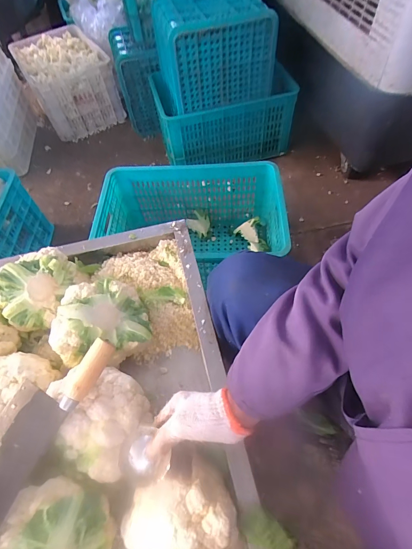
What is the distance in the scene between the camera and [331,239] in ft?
3.76

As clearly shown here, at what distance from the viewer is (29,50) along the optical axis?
54.53 inches

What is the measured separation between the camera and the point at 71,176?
1.33m

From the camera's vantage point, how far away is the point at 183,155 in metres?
1.21

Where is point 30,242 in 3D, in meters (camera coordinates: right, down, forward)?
(-0.580, -0.108, 1.049)

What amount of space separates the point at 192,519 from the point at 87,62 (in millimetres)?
1518

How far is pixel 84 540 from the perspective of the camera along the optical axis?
1.299ft

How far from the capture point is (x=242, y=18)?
35.73 inches

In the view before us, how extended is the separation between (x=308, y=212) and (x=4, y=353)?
1060 millimetres

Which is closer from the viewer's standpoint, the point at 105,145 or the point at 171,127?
the point at 171,127

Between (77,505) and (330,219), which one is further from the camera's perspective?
(330,219)

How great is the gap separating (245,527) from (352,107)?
4.534 feet

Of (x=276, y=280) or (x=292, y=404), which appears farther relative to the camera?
(x=276, y=280)

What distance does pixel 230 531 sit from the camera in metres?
0.39

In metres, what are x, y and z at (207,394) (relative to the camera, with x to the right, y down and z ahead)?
(0.002, 0.157, 0.414)

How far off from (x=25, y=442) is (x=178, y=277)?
0.36 meters

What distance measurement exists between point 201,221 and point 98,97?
2.518ft

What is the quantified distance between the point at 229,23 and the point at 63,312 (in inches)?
36.72

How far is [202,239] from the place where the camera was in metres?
1.13

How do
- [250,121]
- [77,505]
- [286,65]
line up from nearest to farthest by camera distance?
1. [77,505]
2. [286,65]
3. [250,121]

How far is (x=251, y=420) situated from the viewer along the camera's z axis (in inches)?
15.17

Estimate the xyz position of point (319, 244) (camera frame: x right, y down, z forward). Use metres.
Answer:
(0.415, -0.110, 1.136)

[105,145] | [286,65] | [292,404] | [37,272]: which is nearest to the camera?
[292,404]
